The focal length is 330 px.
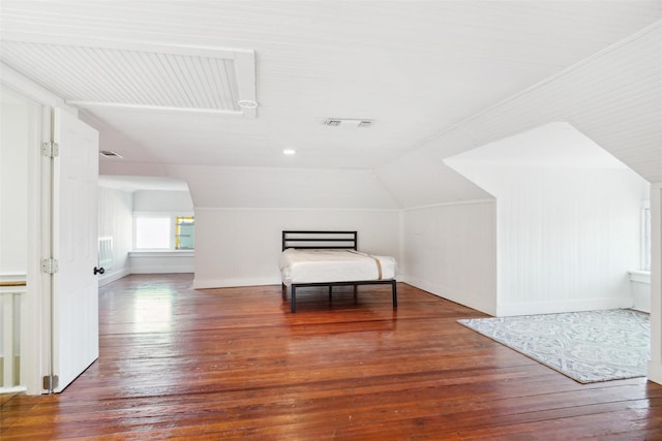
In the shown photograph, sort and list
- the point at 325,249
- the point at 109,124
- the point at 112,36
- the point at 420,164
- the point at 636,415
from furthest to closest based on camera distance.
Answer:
the point at 325,249 → the point at 420,164 → the point at 109,124 → the point at 636,415 → the point at 112,36

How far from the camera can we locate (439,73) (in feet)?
7.47

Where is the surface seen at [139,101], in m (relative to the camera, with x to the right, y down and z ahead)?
(-1.61, -1.00, 2.80)

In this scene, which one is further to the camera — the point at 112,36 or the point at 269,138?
the point at 269,138

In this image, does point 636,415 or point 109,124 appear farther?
point 109,124

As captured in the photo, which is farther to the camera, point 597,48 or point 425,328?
point 425,328

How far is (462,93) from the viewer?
261 cm

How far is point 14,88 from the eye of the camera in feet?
7.14

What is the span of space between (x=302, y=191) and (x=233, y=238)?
67.1 inches

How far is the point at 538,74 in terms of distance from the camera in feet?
7.47

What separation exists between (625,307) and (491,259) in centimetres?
225

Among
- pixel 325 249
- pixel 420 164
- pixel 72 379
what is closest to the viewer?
pixel 72 379

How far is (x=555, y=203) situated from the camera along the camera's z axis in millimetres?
4727

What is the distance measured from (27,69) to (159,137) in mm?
1754

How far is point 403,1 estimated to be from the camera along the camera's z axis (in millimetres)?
1529

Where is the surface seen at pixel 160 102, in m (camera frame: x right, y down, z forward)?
(-1.44, -1.00, 2.82)

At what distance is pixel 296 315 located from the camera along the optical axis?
4.55 m

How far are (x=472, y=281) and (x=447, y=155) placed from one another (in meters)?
1.98

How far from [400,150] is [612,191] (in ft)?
10.8

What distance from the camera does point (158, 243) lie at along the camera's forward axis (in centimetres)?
868

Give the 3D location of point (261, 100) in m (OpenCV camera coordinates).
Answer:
(-0.58, -1.00, 2.77)

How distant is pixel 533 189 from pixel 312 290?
3.92 m

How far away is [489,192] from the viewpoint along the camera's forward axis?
177 inches
